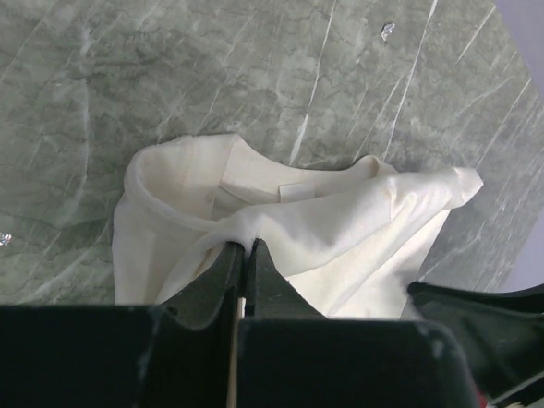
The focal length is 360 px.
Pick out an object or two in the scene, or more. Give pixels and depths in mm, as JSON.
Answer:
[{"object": "cream-white t-shirt", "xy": [340, 247], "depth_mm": 189}, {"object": "small white label", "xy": [295, 192], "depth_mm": 228}]

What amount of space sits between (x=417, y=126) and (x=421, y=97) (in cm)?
2.4

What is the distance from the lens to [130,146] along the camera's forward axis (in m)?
0.168

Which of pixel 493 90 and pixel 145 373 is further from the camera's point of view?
pixel 493 90

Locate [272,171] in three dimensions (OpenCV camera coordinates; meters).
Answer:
(0.000, -0.020, 0.217)

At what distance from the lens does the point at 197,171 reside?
187 millimetres

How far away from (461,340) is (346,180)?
0.142 metres

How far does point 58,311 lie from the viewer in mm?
34

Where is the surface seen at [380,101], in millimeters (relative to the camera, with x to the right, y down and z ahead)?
(81, -77, 270)

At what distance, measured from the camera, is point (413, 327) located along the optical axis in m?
0.033

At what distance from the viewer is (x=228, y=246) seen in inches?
5.24

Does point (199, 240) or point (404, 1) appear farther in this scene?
point (404, 1)

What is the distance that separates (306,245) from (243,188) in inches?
2.18

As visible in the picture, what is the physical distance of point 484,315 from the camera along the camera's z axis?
0.255m

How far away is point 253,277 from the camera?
0.332 ft

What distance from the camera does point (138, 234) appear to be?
0.556 feet

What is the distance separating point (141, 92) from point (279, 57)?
8.1 cm
